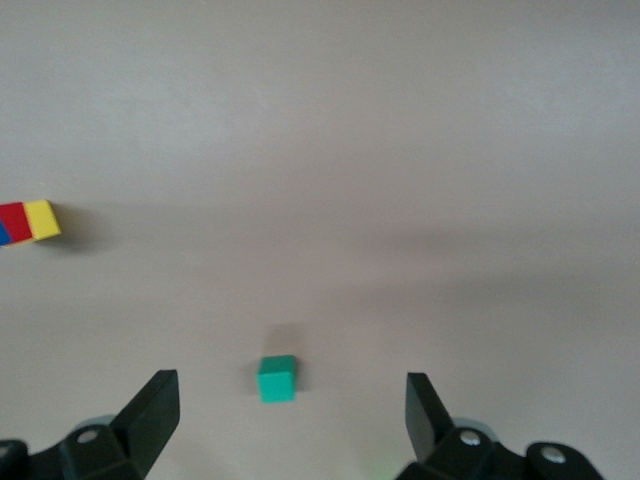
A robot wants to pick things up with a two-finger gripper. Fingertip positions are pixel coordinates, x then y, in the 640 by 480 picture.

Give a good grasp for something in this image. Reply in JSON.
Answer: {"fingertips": [[255, 378], [302, 374]]}

